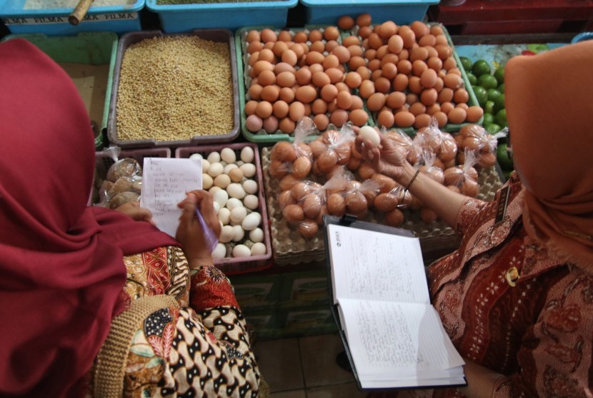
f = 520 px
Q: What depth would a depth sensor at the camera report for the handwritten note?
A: Roughly 115.1 cm
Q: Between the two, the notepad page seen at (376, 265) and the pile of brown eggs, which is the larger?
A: The pile of brown eggs
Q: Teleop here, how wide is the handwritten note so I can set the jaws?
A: Roughly 13.1 cm
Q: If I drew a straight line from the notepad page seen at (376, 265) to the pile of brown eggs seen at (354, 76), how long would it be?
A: Roughly 58.8 cm
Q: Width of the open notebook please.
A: Roughly 17.2 cm
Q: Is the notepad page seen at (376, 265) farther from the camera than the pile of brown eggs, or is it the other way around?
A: The pile of brown eggs
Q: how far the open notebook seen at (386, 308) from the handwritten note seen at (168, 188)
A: Roughly 53.7 cm
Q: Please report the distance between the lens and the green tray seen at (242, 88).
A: Roughly 137.0 cm
